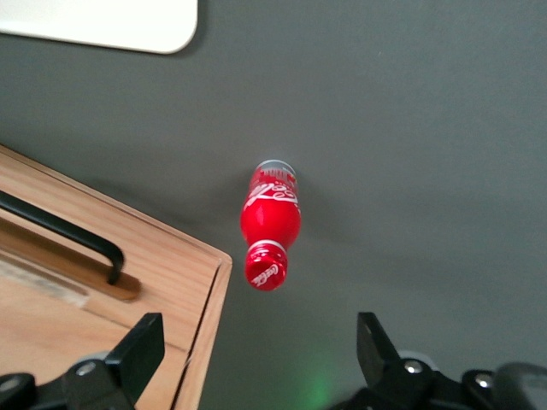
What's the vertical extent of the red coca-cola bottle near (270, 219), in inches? 7.4 inches
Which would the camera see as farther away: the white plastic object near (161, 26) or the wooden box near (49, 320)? The white plastic object
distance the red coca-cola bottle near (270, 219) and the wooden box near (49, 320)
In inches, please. 6.6 inches
